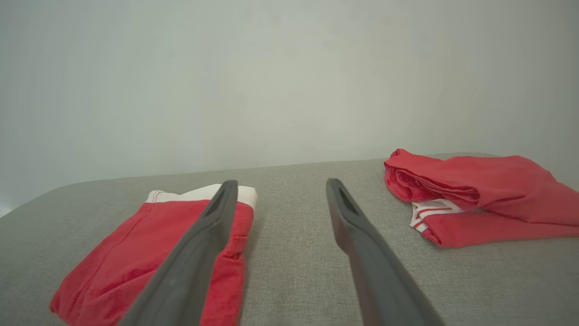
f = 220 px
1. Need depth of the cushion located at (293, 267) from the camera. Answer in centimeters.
22.2 cm
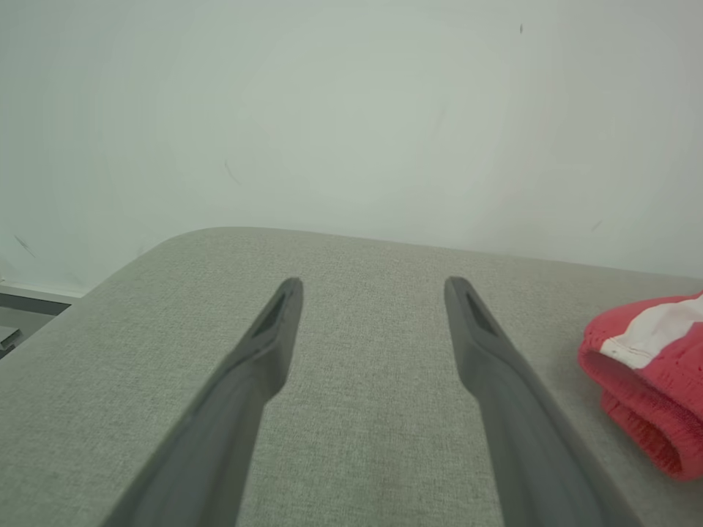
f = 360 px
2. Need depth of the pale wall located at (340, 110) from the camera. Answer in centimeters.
51.5 cm
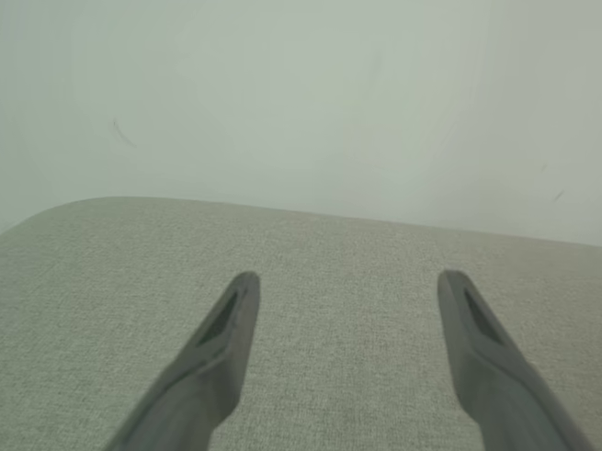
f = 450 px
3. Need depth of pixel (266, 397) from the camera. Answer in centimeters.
23.1 cm
